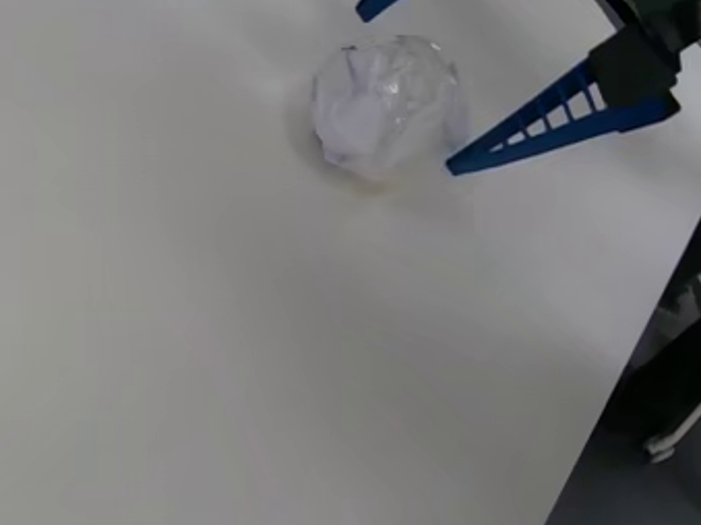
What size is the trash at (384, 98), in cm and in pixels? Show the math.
True size ≈ 6.1 cm
Endpoints: (369, 39), (402, 163)
Size in the image = √((402 - 369)² + (163 - 39)²) = 128 px
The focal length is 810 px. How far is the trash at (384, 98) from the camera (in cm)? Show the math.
Depth = focal length × true size / size in the image = 810 × 6.1 / 128 = 38.6 cm
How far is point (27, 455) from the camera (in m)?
0.253
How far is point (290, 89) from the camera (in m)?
0.414
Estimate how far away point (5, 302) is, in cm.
27.5
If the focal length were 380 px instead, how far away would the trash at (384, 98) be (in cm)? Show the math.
Depth = focal length × true size / size in the image = 380 × 6.1 / 128 = 18.1 cm
